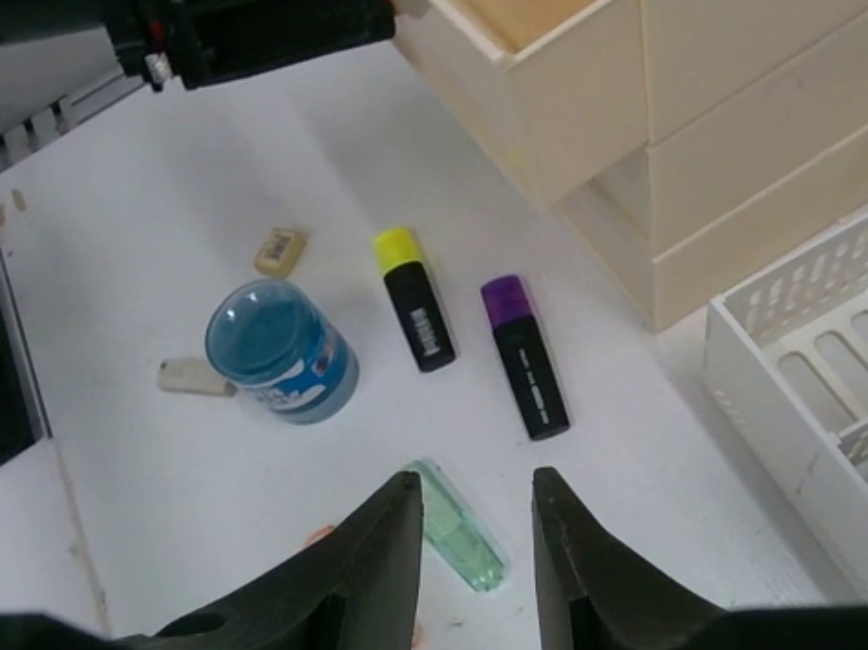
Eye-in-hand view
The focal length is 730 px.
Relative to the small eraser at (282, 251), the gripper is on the right.
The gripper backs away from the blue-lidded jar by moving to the right.
